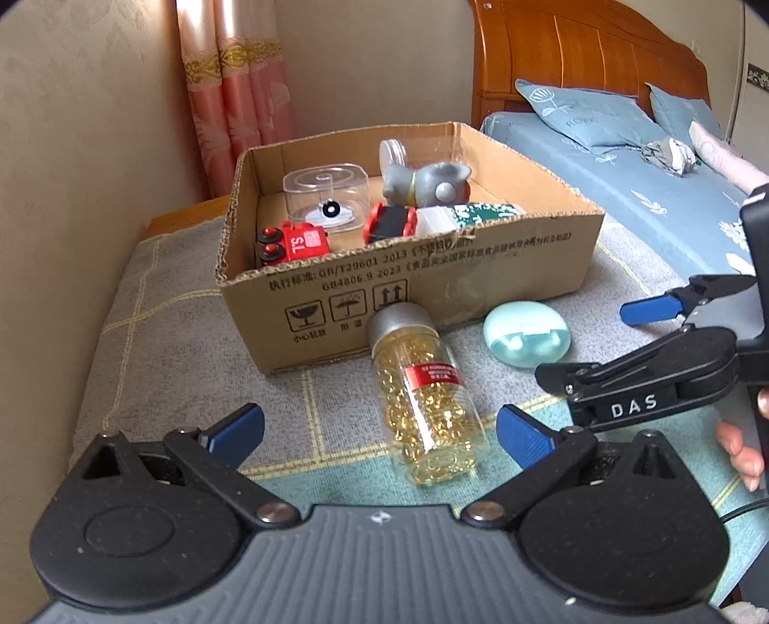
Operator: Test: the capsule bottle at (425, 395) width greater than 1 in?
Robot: Yep
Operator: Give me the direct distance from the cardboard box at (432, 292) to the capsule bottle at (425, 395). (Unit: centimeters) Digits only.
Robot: 6.9
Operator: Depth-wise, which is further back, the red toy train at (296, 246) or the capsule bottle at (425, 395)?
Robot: red toy train
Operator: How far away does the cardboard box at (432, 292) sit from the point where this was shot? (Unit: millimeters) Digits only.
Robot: 209
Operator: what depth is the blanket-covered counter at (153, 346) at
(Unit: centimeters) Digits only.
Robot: 23.6
